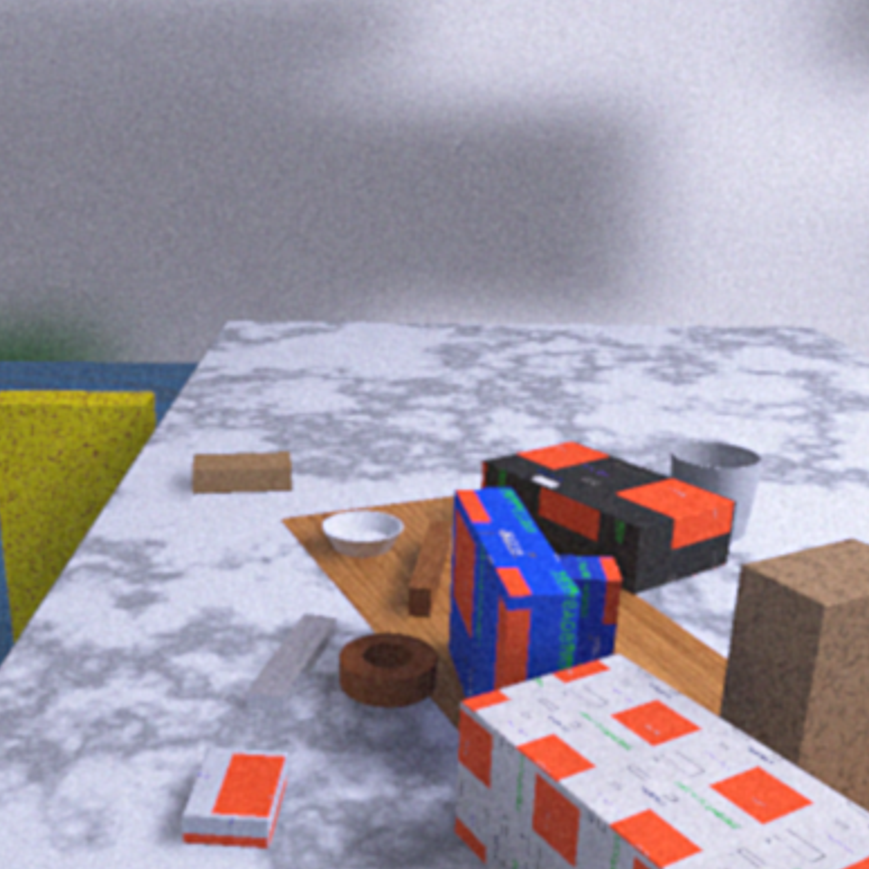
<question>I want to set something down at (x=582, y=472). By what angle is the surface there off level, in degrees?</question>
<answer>0 degrees</answer>
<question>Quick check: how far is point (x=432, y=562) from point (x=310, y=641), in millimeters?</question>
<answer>131 millimetres</answer>
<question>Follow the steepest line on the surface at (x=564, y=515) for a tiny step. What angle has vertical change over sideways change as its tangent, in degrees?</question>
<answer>90 degrees</answer>
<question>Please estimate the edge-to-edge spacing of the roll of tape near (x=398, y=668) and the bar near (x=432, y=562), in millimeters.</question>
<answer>62 millimetres</answer>
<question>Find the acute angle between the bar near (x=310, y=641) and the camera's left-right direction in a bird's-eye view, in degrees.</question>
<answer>78 degrees</answer>
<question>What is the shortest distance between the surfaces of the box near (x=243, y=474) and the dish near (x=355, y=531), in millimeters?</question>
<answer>112 millimetres</answer>
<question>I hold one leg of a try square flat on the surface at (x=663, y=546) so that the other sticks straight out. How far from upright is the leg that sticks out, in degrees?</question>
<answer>90 degrees</answer>
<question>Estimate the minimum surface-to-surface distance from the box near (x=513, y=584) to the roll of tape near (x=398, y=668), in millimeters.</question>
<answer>15 millimetres</answer>
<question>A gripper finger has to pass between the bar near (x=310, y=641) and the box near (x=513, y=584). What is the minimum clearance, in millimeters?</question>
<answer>79 millimetres</answer>
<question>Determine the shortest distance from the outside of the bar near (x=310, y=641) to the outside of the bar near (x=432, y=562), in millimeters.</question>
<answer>54 millimetres</answer>
